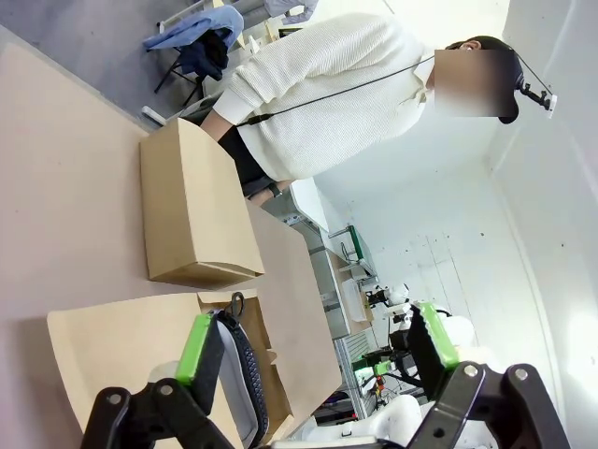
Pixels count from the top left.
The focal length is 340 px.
What depth does the camera see the surface at (89,183) at?
A. 0.2 meters B. 0.4 meters
B
Depth ordering question: the surface at (573,230) in front of the surface at (454,228) relative to the camera?
A. Yes B. No
A
Is the surface at (572,119) more in the foreground than the surface at (367,204)?
A. Yes B. No
A
How far into the scene is the surface at (555,355), counting from the camera?
A. 2.6 meters B. 1.7 meters C. 4.0 meters D. 6.0 meters
A
How far back from the lens is the surface at (477,253)?
A. 0.9 meters B. 3.2 meters C. 6.1 meters D. 1.7 meters
B
Estimate, in the real 3D scene, the distance from the surface at (367,204) to the surface at (573,230).
A. 1.2 meters B. 2.3 meters
B
